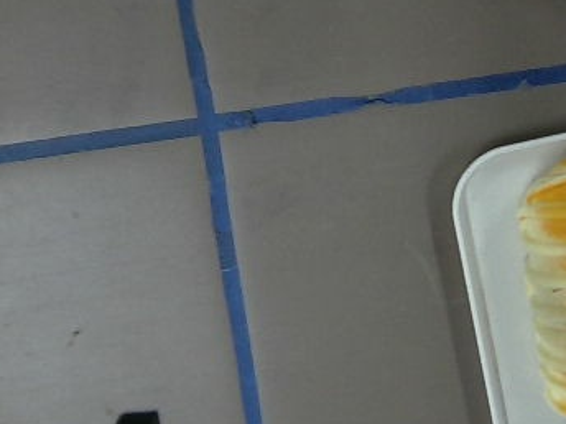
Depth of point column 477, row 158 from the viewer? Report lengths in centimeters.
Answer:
41 cm.
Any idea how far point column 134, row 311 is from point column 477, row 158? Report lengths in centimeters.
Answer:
21 cm.
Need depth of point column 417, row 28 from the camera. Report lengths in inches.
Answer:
16 in.
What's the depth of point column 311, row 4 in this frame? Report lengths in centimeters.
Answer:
40 cm.
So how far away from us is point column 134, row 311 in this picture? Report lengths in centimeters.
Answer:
45 cm.
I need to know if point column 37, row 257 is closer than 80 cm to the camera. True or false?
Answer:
True.
